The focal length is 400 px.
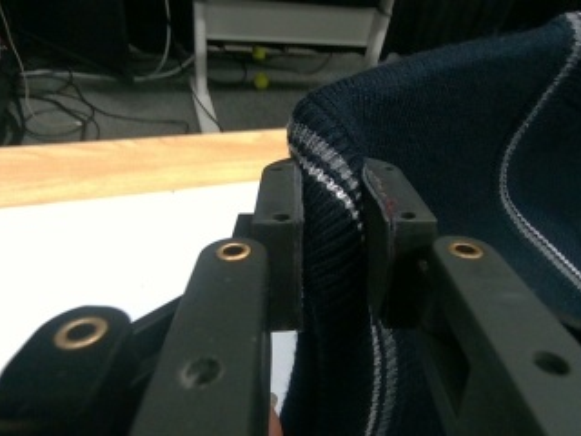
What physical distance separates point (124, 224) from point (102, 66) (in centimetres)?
141.8

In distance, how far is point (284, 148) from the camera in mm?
409

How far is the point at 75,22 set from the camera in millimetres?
1377

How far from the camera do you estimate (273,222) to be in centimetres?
8.6

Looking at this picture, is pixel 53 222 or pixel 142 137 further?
pixel 142 137

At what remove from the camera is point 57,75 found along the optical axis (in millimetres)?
1592

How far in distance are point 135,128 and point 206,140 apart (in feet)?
3.773

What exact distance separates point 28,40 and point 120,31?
0.446 m

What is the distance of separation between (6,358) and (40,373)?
0.205 meters

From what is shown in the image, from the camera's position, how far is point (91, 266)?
262 millimetres

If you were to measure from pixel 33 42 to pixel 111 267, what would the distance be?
64.59 inches

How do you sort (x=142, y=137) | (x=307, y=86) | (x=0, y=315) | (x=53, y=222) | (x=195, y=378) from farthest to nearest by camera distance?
(x=307, y=86)
(x=142, y=137)
(x=53, y=222)
(x=0, y=315)
(x=195, y=378)

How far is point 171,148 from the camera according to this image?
1.264 feet

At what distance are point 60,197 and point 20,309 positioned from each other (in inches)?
4.54

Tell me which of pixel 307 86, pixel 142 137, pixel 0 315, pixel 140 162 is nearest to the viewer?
pixel 0 315

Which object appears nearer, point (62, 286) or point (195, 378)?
point (195, 378)

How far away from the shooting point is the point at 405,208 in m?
0.090

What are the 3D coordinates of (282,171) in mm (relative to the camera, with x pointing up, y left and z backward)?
(13, 2, -112)

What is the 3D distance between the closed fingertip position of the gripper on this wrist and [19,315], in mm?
216

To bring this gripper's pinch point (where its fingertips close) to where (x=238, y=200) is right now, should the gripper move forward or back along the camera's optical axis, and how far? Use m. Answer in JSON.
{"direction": "forward", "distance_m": 0.216}

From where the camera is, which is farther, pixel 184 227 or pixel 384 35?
pixel 384 35

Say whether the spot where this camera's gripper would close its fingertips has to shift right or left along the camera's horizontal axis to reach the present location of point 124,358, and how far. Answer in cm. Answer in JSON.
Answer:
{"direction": "left", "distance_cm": 3.5}

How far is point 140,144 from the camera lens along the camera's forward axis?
382 mm

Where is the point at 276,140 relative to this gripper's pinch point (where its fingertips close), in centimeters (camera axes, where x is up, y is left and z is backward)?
(7.7, 2.3, -31.0)

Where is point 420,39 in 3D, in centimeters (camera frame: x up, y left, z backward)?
(93.6, -68.0, -202.5)

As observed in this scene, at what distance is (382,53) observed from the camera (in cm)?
209.5

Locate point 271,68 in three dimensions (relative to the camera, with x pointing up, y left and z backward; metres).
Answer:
(0.720, 0.090, -1.896)
